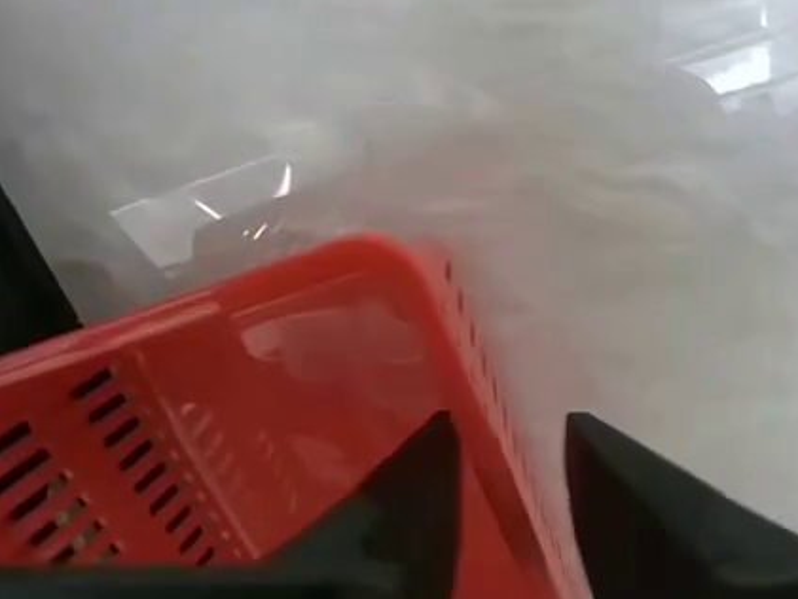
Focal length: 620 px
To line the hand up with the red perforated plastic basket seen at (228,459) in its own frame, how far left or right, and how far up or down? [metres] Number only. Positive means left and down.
0.082, 0.047
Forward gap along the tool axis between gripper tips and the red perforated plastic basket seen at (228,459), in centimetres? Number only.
6.8
